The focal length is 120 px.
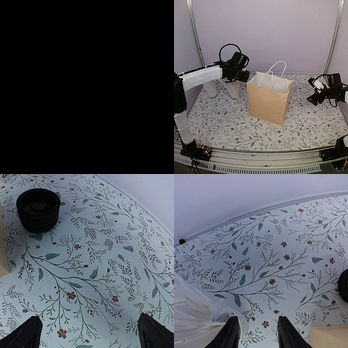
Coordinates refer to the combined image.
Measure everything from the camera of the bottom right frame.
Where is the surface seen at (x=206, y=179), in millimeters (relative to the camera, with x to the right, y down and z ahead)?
(-144, -217, 257)

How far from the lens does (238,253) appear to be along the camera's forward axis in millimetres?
345

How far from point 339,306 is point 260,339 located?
0.208 metres

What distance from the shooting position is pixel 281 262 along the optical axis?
31.7 cm

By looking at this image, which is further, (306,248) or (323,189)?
(323,189)

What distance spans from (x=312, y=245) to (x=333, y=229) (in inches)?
3.99

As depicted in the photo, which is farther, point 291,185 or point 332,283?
point 291,185

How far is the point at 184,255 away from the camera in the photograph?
0.375m

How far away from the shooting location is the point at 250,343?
0.249 metres

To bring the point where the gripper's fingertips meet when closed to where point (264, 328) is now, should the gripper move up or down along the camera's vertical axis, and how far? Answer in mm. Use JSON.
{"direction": "down", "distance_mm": 107}

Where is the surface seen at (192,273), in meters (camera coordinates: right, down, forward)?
(-0.212, 0.039, 0.342)

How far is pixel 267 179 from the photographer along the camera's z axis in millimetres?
315

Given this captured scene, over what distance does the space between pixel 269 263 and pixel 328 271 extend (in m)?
0.156

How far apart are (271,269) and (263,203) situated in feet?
0.764

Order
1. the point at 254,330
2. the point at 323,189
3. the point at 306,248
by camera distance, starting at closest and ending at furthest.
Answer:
1. the point at 254,330
2. the point at 306,248
3. the point at 323,189

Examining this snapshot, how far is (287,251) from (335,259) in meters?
0.138

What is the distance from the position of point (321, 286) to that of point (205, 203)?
40.2 centimetres

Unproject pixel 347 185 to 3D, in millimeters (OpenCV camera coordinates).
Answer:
(376, -325, 376)

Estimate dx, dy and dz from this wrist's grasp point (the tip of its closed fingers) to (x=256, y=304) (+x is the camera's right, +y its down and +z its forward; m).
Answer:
(-0.009, 0.054, 0.191)

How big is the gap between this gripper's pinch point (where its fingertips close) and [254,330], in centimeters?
20.2

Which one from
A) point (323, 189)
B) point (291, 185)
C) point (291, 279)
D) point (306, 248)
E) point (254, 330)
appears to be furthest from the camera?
point (323, 189)

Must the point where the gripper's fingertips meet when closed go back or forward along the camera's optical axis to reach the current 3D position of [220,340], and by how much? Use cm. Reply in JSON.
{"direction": "back", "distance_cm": 3.6}

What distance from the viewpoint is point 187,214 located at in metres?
0.332

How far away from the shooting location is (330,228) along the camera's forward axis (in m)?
0.335

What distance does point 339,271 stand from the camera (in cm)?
28.3

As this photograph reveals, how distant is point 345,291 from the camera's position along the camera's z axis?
0.224 meters
